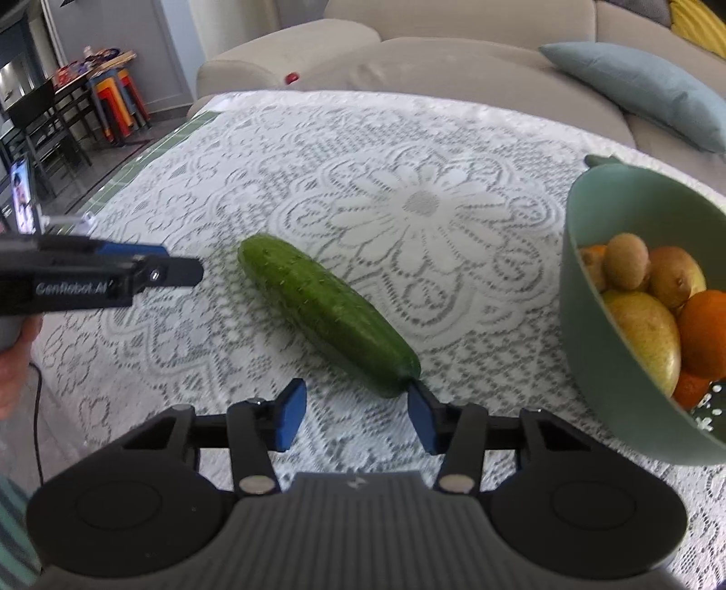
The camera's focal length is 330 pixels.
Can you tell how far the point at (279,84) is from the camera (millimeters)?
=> 664 millimeters
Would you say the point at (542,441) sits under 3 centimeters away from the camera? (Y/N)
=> N
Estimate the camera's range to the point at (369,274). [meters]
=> 0.236 meters
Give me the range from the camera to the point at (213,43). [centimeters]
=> 173.1 centimeters
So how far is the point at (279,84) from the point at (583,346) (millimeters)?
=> 812 millimeters
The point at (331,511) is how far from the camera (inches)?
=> 1.9 inches
